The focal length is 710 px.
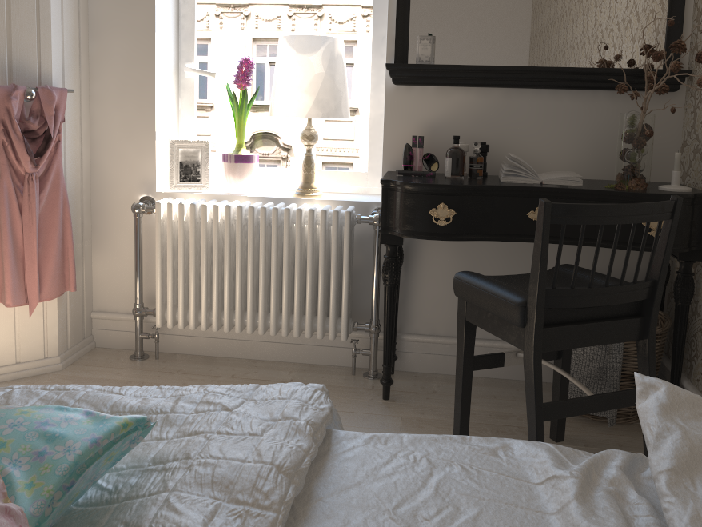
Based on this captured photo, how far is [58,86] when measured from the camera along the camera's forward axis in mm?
2651

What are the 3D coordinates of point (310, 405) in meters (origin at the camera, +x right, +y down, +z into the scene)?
(-0.07, 0.25, 1.28)

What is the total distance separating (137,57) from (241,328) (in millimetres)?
1191

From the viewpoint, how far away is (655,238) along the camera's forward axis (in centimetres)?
190

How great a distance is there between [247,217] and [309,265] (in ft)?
1.03

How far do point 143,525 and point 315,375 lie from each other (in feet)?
6.40

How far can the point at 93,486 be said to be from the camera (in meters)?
1.08

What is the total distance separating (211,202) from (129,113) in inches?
20.9

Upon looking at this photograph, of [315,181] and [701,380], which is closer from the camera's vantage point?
[701,380]

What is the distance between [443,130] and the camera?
2743mm

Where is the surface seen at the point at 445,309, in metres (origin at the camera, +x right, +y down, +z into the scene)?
(0.38, 0.19, 2.90)

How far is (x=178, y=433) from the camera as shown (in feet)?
3.88

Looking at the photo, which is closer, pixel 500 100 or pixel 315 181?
pixel 500 100

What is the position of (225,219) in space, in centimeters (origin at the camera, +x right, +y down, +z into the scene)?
(-49, -17, 276)

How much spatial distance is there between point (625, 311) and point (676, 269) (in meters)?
0.85

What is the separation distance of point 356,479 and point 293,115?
6.01 ft

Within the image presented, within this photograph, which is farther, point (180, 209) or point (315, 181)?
point (315, 181)

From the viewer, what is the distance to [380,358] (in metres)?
2.96

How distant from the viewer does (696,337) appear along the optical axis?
247 cm

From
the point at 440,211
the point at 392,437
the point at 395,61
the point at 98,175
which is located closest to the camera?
the point at 392,437

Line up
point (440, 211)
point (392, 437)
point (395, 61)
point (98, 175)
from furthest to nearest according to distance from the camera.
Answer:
point (98, 175) > point (395, 61) > point (440, 211) > point (392, 437)

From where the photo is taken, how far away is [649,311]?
198 centimetres

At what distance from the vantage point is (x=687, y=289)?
95.7 inches
